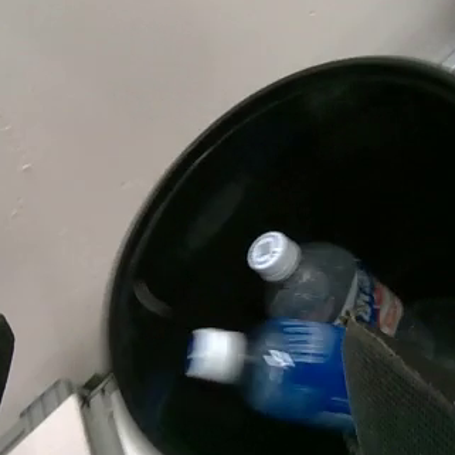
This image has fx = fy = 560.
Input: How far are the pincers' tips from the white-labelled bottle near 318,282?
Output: 23.9 cm in a straight line.
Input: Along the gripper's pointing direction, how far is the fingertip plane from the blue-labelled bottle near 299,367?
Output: The blue-labelled bottle near 299,367 is 7.4 cm ahead.
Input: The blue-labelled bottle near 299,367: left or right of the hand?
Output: From what I can see, right.
